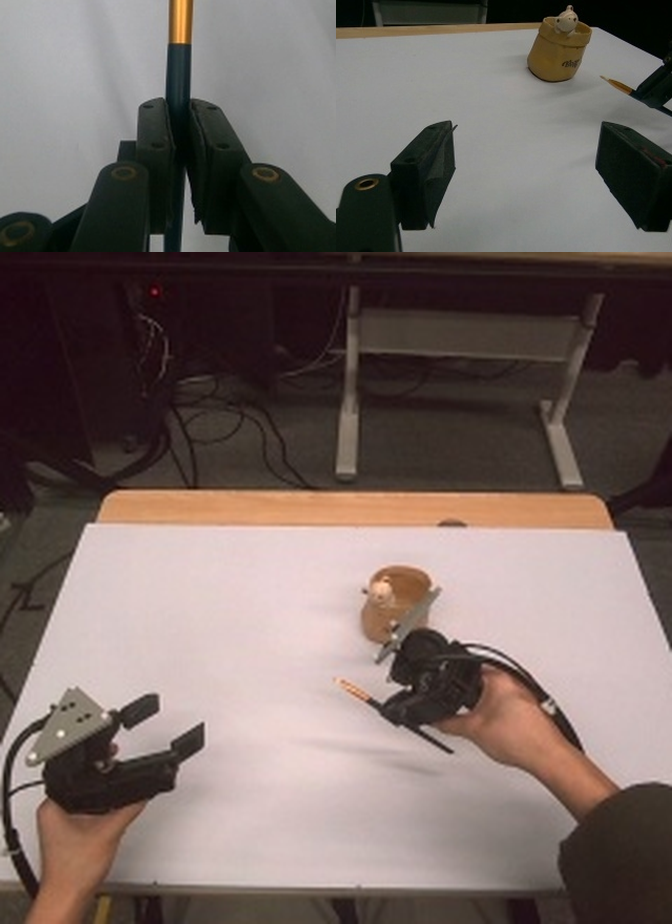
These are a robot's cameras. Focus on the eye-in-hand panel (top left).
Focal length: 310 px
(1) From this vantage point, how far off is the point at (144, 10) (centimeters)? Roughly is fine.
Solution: 16 cm
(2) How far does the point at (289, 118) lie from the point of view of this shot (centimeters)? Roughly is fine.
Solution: 16 cm
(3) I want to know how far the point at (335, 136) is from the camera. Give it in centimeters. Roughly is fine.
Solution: 16 cm
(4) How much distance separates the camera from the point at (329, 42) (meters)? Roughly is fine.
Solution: 0.16 m
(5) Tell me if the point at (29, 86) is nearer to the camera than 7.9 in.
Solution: Yep
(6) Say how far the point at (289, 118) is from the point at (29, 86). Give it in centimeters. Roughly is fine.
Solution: 13 cm
